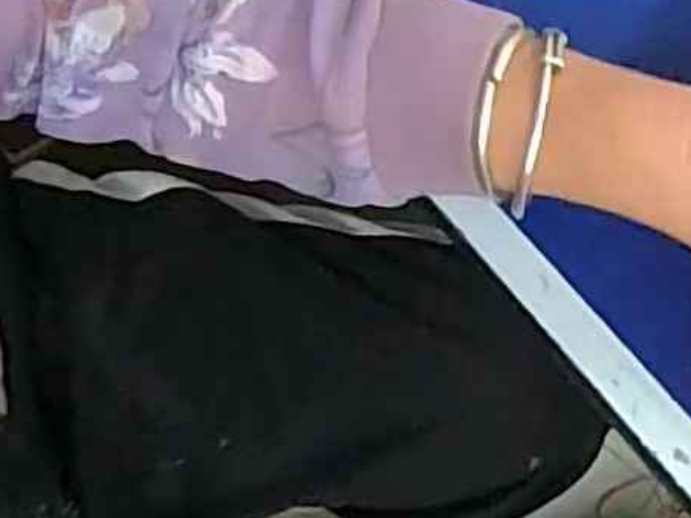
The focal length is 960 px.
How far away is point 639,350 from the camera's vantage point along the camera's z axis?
0.357 meters

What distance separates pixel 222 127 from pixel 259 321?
5.17 inches

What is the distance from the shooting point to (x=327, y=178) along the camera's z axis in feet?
1.201

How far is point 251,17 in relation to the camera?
34.3cm

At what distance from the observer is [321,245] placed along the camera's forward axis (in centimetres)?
46.9

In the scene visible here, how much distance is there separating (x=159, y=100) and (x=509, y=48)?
0.417 ft

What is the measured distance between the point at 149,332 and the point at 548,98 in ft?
0.812

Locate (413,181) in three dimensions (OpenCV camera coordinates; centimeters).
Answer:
(2.7, -3.0, 36.7)

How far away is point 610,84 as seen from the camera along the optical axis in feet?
1.032

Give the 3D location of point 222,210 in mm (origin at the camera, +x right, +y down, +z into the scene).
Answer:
(-58, -26, 495)

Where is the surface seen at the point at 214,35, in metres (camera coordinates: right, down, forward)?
(-0.045, -0.079, 0.342)

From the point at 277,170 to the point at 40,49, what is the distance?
9.5 cm

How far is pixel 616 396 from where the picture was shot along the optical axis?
347 millimetres

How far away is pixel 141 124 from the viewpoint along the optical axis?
36.8cm

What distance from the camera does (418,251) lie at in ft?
1.485

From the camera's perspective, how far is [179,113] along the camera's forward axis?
359mm
